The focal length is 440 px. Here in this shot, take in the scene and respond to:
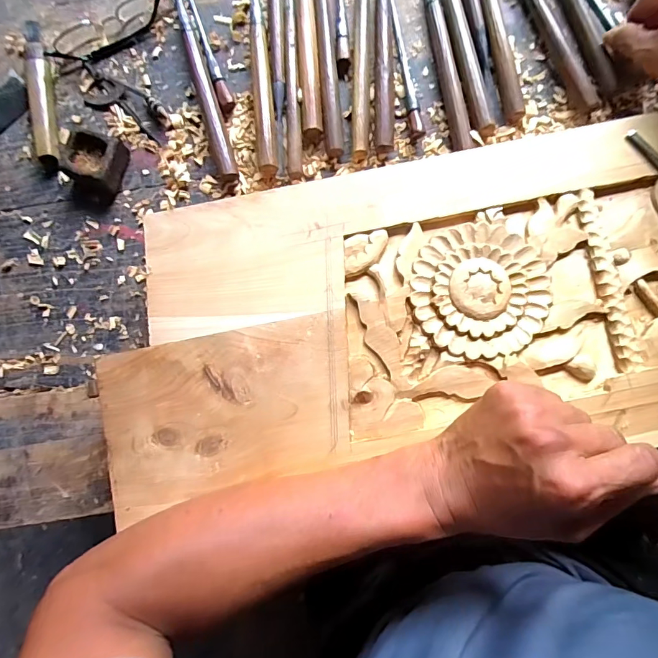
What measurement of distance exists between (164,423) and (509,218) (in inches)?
12.48

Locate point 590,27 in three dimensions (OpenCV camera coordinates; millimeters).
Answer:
(240, -278, 404)

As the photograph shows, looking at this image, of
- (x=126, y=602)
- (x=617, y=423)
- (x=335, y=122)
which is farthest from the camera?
(x=335, y=122)

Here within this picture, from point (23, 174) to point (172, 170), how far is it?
151 millimetres

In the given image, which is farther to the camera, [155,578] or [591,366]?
[591,366]

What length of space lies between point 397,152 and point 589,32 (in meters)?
0.205

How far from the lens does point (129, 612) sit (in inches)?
9.88

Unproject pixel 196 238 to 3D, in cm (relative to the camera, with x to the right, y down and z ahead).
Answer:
(-10.6, -7.3, 35.4)

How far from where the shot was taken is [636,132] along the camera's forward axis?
1.145 ft

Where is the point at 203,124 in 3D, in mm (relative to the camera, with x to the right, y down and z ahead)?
(-121, -198, 425)

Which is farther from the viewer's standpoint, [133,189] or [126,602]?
[133,189]

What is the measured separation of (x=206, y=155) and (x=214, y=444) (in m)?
0.274

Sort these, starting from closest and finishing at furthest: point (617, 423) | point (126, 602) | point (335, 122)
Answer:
point (126, 602)
point (617, 423)
point (335, 122)

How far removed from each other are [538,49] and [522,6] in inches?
1.78

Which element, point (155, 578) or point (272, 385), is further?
point (272, 385)

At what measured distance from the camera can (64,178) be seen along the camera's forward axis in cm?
42.8

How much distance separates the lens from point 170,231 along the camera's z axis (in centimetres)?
35.5

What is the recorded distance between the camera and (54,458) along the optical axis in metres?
0.403

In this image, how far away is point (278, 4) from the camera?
42.4 centimetres

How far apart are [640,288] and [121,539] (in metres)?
0.417

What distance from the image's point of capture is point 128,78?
43.4 cm

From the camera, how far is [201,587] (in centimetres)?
25.9

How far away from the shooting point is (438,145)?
0.417 m
